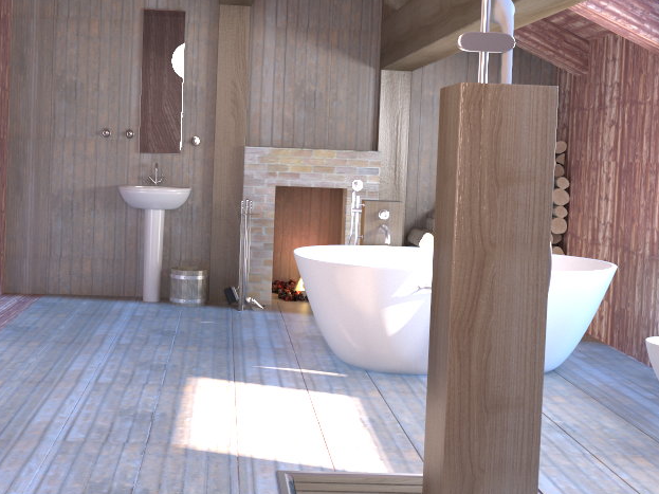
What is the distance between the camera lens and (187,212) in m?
7.82

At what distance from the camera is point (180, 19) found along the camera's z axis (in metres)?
7.62

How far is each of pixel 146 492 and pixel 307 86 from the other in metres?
4.91

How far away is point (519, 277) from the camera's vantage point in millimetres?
2524

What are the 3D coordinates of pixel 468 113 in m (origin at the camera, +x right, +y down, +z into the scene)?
(0.36, -0.35, 2.47)

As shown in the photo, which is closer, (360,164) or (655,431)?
(655,431)

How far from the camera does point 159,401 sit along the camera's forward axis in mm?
4713

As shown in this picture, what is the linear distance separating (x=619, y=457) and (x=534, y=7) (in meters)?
2.04

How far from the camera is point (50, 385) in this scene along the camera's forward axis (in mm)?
4889

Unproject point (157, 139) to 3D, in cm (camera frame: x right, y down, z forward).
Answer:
(-144, -90, 770)

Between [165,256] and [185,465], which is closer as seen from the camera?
[185,465]

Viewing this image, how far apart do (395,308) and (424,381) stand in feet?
1.51

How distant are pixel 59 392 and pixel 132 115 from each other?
3.47 m

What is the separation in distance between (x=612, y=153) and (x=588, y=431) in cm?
278

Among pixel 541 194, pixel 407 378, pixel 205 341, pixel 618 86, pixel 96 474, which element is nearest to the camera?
pixel 541 194

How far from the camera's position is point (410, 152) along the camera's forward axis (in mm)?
7986

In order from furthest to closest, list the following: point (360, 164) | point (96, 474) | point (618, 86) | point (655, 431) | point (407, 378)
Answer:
point (360, 164) > point (618, 86) > point (407, 378) > point (655, 431) > point (96, 474)

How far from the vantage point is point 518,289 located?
2.53 m

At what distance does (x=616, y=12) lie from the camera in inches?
226

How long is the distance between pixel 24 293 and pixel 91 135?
1.44m

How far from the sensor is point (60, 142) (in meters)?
7.65

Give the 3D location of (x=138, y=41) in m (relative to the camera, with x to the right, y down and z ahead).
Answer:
(-1.59, -1.71, 7.63)
